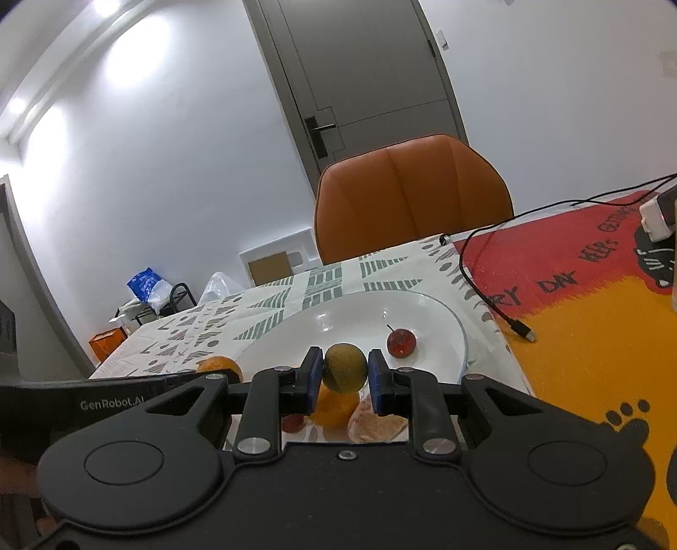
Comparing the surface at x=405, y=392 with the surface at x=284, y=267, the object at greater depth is the surface at x=284, y=267.
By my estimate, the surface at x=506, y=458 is 0.05 m from the camera.
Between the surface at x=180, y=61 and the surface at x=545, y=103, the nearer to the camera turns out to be the surface at x=545, y=103.
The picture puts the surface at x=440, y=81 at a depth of 1.38 m.
